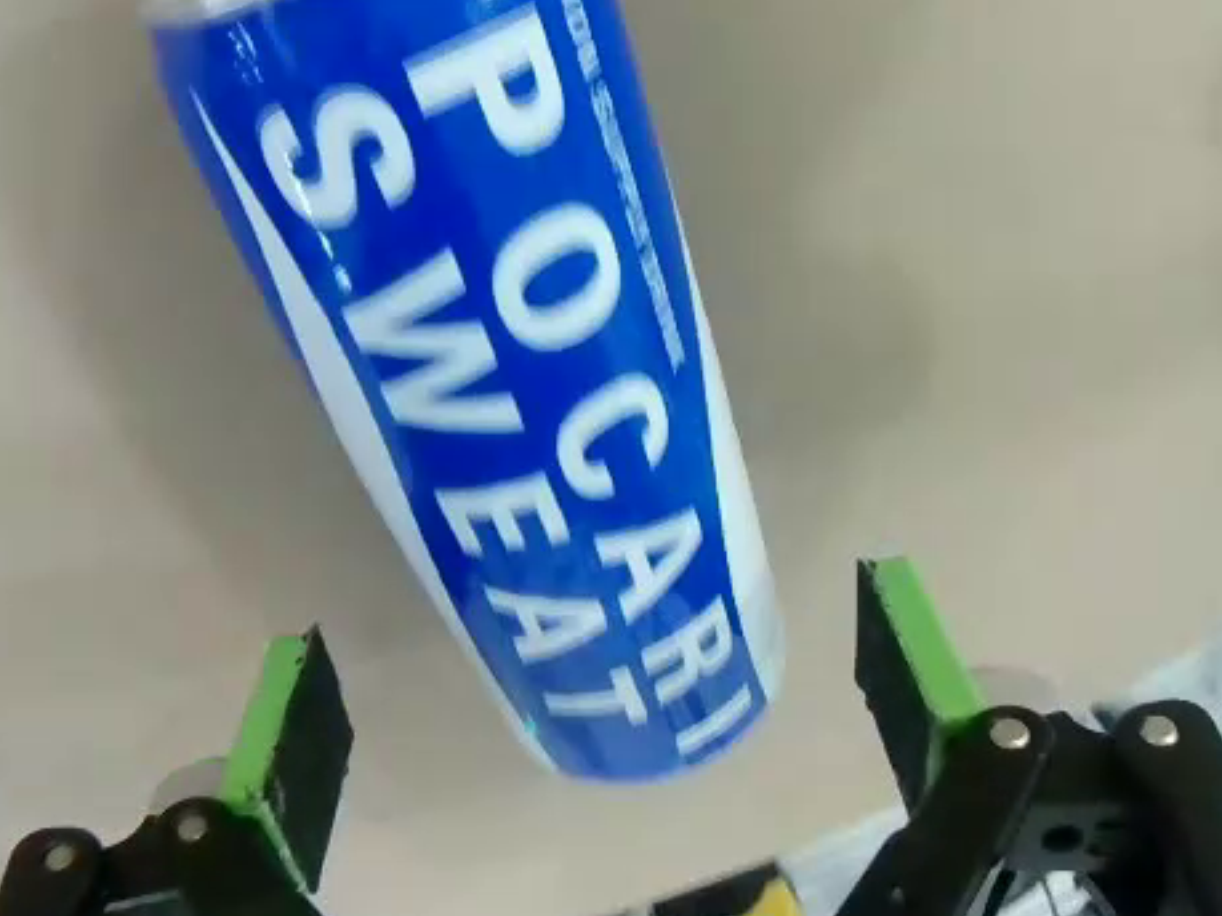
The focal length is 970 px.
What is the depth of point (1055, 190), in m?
0.168
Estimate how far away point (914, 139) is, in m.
0.157
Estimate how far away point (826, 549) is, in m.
0.200
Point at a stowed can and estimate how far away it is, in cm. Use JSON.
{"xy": [398, 70], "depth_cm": 8.4}
